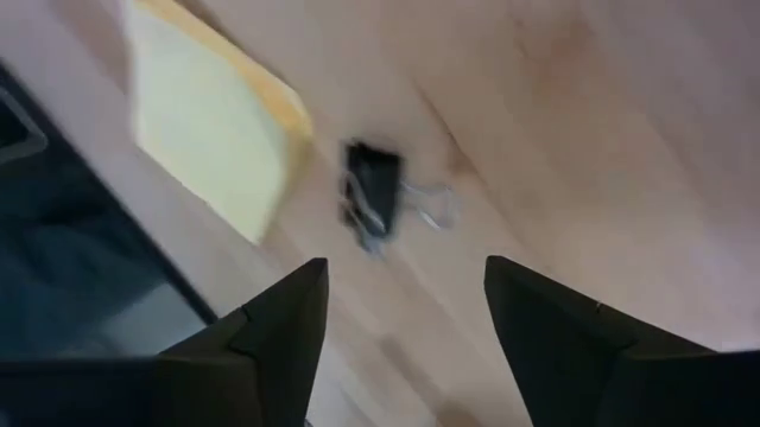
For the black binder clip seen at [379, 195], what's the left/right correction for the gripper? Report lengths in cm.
left 1.0 centimetres
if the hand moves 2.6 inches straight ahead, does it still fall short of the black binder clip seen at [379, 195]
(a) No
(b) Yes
a
